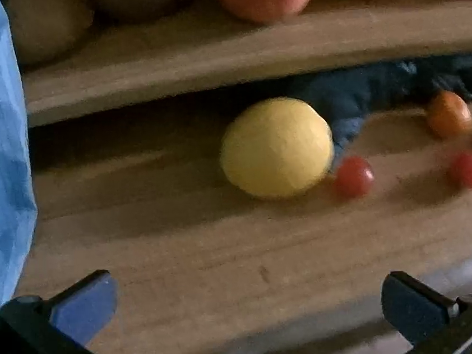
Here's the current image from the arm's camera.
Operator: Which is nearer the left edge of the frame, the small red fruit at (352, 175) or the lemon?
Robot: The lemon.
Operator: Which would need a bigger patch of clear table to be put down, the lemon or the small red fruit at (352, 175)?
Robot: The lemon.
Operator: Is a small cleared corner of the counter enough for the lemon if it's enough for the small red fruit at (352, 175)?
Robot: No.
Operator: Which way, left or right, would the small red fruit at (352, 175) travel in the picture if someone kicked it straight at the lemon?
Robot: Left.
